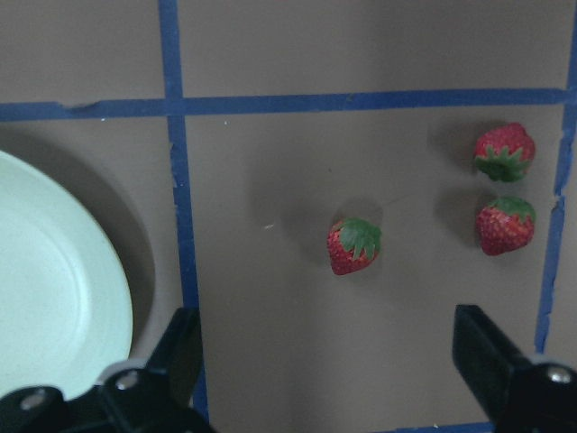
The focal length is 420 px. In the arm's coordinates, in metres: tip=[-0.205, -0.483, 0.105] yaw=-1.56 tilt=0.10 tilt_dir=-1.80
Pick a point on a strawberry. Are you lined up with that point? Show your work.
Strawberry: at (353, 241)
Where the gripper would land: (300, 239)
Error right in the picture ≈ 0.027 m
Error up in the picture ≈ 0.006 m
Picture right, in the arm's axes = (cos(yaw), sin(yaw)) = (cos(-1.56), sin(-1.56)) = (0.011, -1.000)
Picture up, in the arm's axes = (-sin(yaw), cos(yaw)) = (1.000, 0.011)
Move = error right × picture right + error up × picture up = 0.027 × (0.011, -1.000) + 0.006 × (1.000, 0.011) = (0.006, -0.027) m
Target = tip + move = (-0.205, -0.483) + (0.006, -0.027) = (-0.199, -0.510) m
Distance to move = √(0.006² + (-0.027)²) = 0.028 m
Lined up (within 0.02 m)? 0.028 ≥ 0.02, so no
